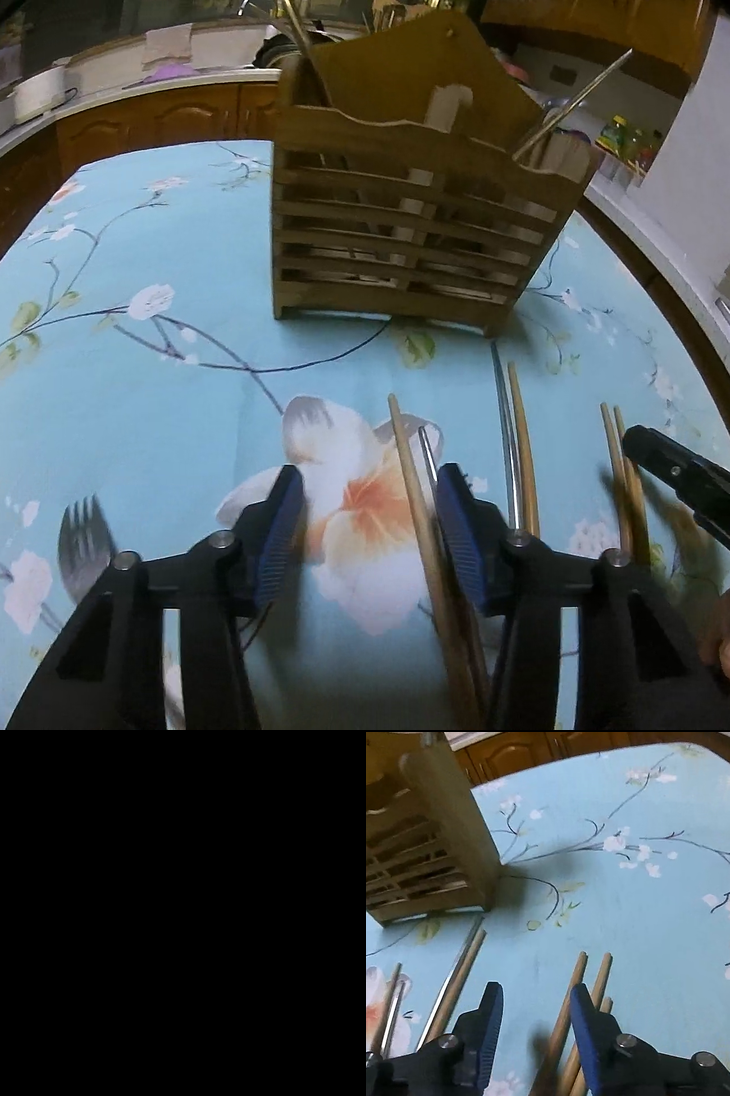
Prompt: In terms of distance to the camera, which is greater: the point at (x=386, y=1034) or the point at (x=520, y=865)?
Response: the point at (x=520, y=865)

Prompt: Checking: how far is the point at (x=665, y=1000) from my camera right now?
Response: 5.1 inches

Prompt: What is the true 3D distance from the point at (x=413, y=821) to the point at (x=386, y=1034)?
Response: 6.1 inches

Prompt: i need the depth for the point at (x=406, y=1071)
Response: 2.5 inches

